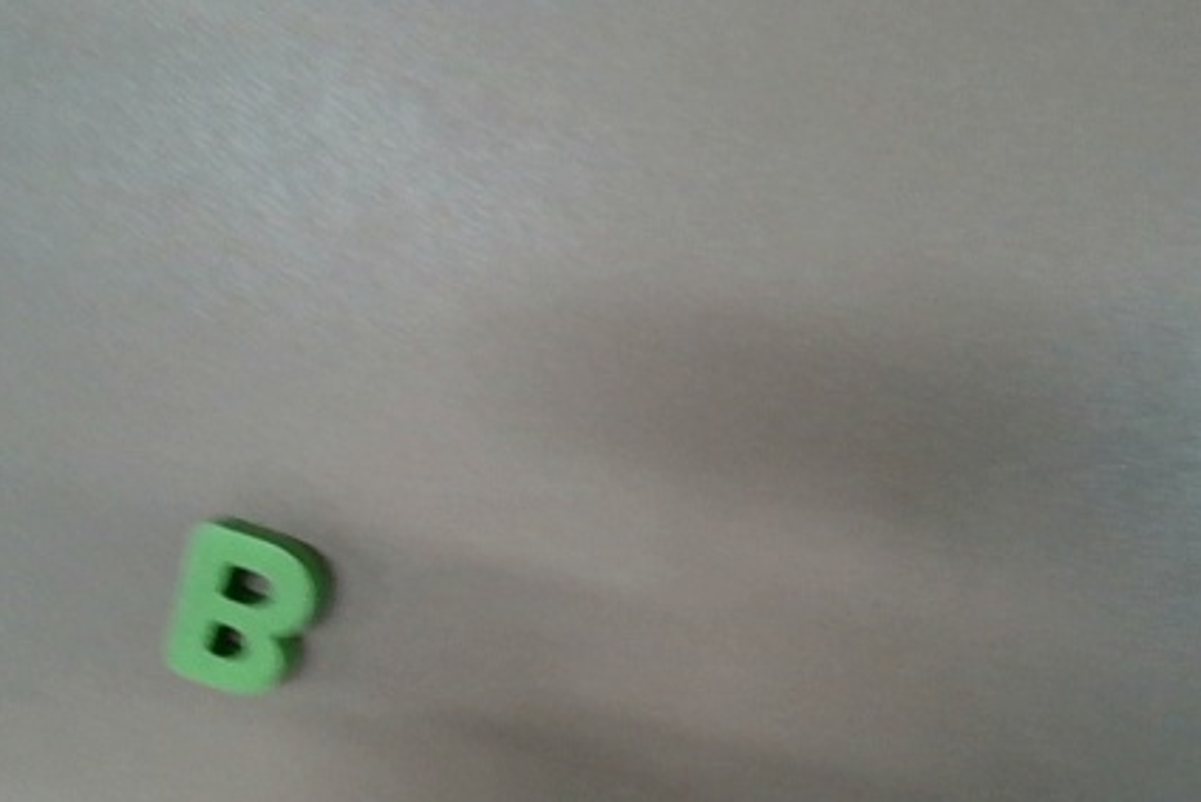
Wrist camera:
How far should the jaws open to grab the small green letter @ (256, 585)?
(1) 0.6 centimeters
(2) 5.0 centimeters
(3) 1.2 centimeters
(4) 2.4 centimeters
4
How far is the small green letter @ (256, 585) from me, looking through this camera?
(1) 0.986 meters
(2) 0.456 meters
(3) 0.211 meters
3
